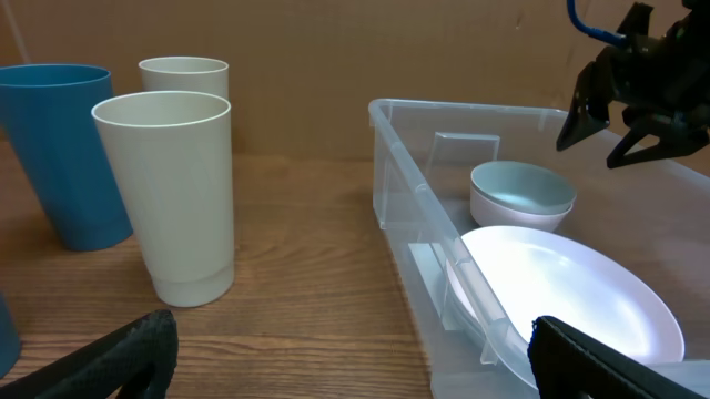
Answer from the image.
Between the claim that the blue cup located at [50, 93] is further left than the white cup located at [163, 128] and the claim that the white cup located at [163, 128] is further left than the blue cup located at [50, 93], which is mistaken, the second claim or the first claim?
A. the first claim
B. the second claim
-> B
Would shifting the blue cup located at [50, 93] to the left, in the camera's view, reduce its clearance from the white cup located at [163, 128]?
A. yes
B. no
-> B
